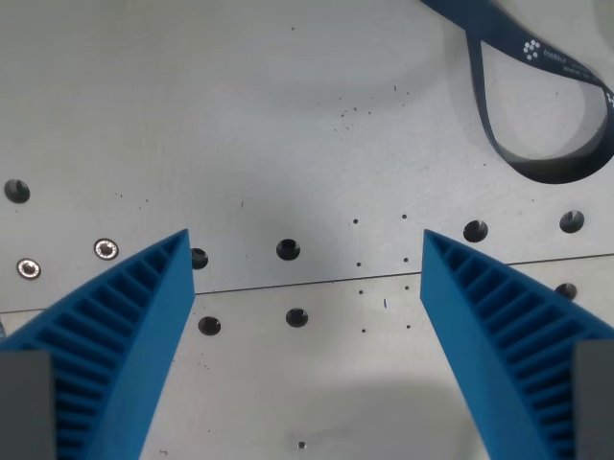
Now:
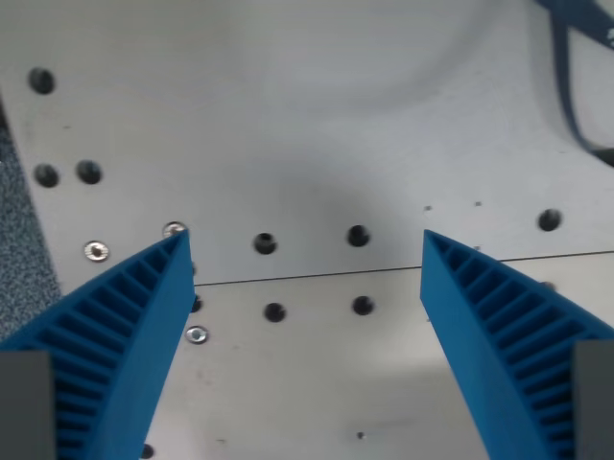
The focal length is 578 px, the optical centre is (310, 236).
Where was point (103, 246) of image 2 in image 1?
[34, 264]
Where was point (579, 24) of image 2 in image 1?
[491, 39]
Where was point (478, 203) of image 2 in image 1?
[404, 216]
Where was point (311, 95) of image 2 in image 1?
[232, 112]
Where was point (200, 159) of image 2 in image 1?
[125, 176]
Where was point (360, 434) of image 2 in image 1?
[301, 444]
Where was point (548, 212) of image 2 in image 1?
[474, 223]
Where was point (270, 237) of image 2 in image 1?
[201, 252]
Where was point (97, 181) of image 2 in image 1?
[24, 200]
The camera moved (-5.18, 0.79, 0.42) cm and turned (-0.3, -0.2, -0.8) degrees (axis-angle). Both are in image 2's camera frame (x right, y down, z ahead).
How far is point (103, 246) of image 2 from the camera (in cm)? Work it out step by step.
In image 1: (34, 264)
Lens distortion: small
Corrected for the turn = (34, 264) rotated by (0.3, 0.2, 0.8) degrees = (36, 257)
Shift in x = 36 - 103 = -67 px
Pixels from centre = 36 - 310 = -274 px
Depth = (focal length * move right - pixels from centre * move ahead) / shift = (578 * (-5.18) - (-274) * 0.42) / (-67) = (-2994.04 - (-115.08)) / (-67) = -2878.96 / (-67) = 43.0 cm
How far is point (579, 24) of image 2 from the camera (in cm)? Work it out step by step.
In image 1: (491, 39)
Lens distortion: small
Corrected for the turn = (491, 39) rotated by (0.3, 0.2, 0.8) degrees = (496, 38)
Shift in x = 496 - 579 = -83 px
Pixels from centre = 496 - 310 = 186 px
Depth = (focal length * move right - pixels from centre * move ahead) / shift = (578 * (-5.18) - 186 * 0.42) / (-83) = (-2994.04 - 78.12) / (-83) = -3072.16 / (-83) = 37.0 cm
